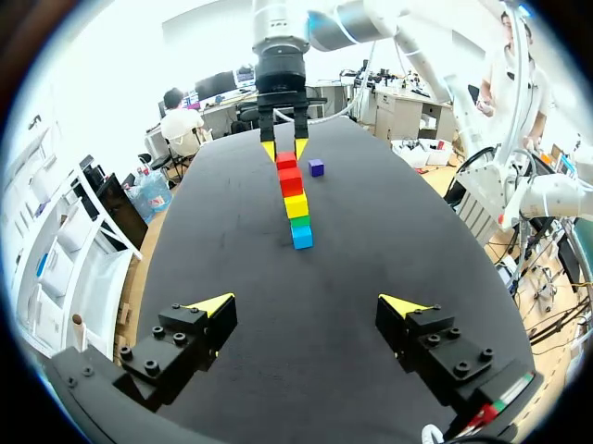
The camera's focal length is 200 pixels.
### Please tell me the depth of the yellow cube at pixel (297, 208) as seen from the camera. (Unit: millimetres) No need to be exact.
About 277 millimeters

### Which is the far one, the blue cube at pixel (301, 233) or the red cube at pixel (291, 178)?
The blue cube

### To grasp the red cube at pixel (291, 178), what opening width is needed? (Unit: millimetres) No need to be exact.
About 32 millimeters

